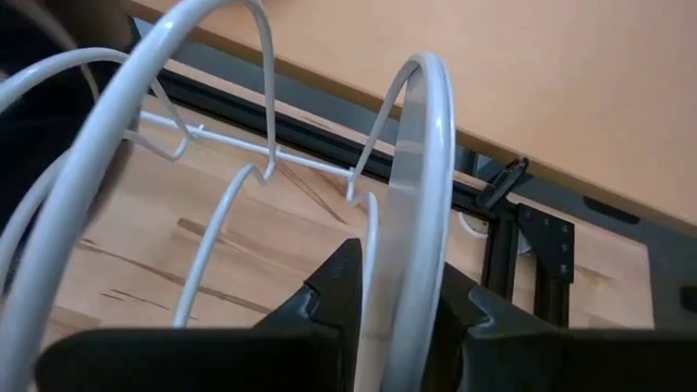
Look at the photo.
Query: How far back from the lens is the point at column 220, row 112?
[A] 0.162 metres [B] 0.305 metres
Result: B
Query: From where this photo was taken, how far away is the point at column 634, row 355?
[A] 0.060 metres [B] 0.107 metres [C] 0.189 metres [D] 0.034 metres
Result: D
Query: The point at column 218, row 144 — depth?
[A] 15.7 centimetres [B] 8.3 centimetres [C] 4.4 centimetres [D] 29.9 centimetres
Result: D
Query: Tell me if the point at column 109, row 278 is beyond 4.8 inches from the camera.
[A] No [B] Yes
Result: B
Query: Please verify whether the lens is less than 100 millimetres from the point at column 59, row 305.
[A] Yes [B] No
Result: B
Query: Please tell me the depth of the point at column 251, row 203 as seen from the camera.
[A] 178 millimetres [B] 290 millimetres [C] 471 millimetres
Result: B
